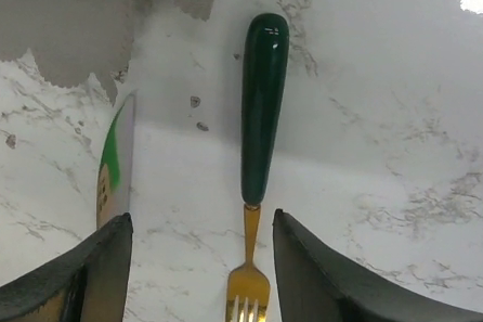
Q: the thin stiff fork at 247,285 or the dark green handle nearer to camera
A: the dark green handle
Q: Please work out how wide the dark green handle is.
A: 0.5 inches
